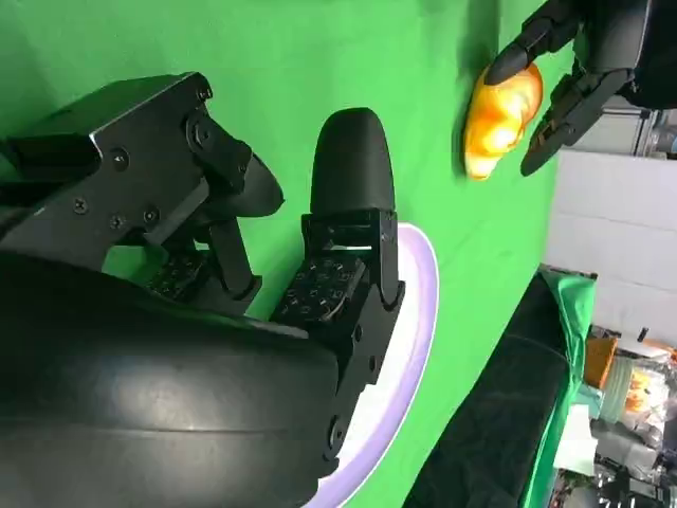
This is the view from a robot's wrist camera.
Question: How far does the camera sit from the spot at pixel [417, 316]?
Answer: 328 millimetres.

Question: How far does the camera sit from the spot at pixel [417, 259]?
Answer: 300 millimetres.

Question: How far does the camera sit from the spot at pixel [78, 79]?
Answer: 118 millimetres.

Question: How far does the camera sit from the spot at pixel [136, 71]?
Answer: 129 millimetres.

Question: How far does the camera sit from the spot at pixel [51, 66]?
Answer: 113 millimetres.

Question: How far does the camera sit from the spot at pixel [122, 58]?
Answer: 126 millimetres.

